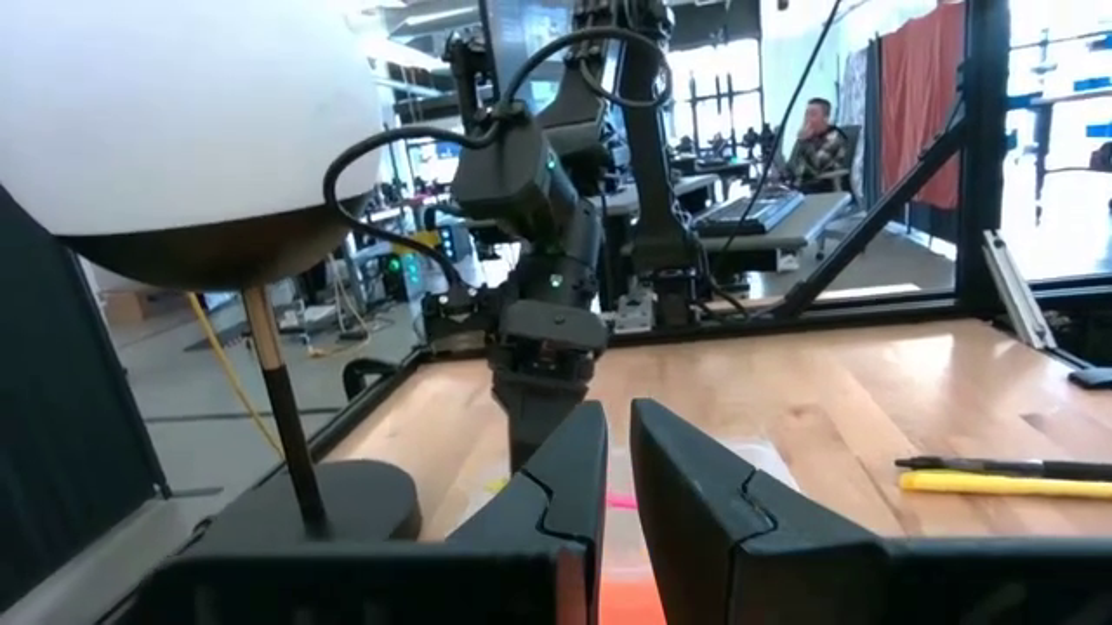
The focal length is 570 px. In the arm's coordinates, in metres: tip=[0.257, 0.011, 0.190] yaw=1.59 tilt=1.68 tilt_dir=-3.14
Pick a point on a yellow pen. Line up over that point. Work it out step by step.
Yellow pen: pixel (944, 480)
Going straight down, the gripper lands: below the picture
Offset right in the picture ≈ 0.230 m
Offset up in the picture ≈ 0.243 m
Picture right, in the arm's axes = (cos(yaw), sin(yaw)) = (cos(1.59), sin(1.59)) = (-0.019, 1.000)
Picture up, in the arm's axes = (-sin(yaw), cos(yaw)) = (-1.000, -0.019)
Move = offset right × picture right + offset up × picture up = 0.230 × (-0.019, 1.000) + 0.243 × (-1.000, -0.019) = (-0.247, 0.225) m
Goal = tip + move = (0.257, 0.011) + (-0.247, 0.225) = (0.010, 0.236) m
Distance to move = √((-0.247)² + 0.225²) = 0.334 m
Already lined up (within 0.02 m)? 0.334 ≥ 0.02, so no
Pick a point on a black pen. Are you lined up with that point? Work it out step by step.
Black pen: pixel (1083, 471)
Going straight down, the gripper lands: below the picture
Offset right in the picture ≈ 0.315 m
Offset up in the picture ≈ 0.233 m
Picture right, in the arm's axes = (cos(yaw), sin(yaw)) = (cos(1.59), sin(1.59)) = (-0.019, 1.000)
Picture up, in the arm's axes = (-sin(yaw), cos(yaw)) = (-1.000, -0.019)
Move = offset right × picture right + offset up × picture up = 0.315 × (-0.019, 1.000) + 0.233 × (-1.000, -0.019) = (-0.239, 0.311) m
Goal = tip + move = (0.257, 0.011) + (-0.239, 0.311) = (0.018, 0.322) m
Distance to move = √((-0.239)² + 0.311²) = 0.392 m
Lined up (within 0.02 m)? 0.392 ≥ 0.02, so no
